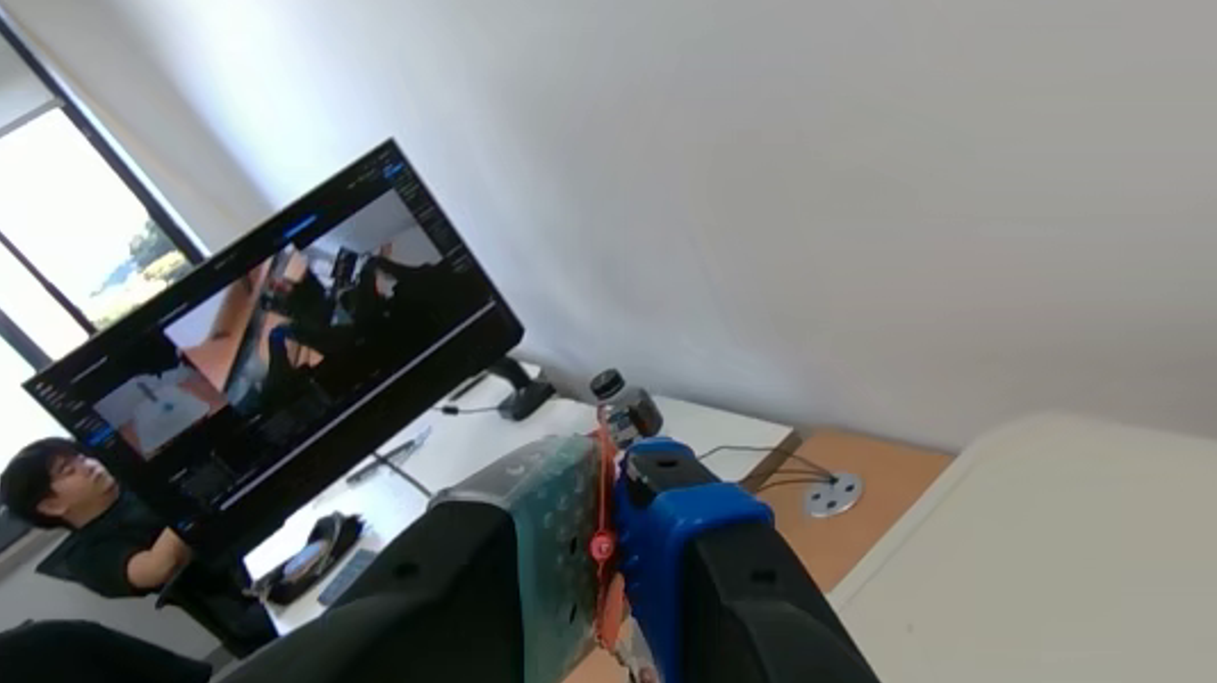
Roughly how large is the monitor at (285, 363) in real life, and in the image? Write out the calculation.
Real span ≈ 60.5 cm
Edge pixels: (118, 478), (464, 241)
Span in the image = √((464 - 118)² + (478 - 241)²) = 419 px
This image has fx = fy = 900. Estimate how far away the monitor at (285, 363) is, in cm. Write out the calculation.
Distance = focal length × real span / span in the image = 900 × 60.5 / 419 = 130.0 cm
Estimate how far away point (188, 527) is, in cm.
130.1
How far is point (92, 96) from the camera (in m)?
2.536
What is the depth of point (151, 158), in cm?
267.1
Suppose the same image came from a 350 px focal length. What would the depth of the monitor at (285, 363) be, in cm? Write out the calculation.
Distance = focal length × real span / span in the image = 350 × 60.5 / 419 = 50.5 cm
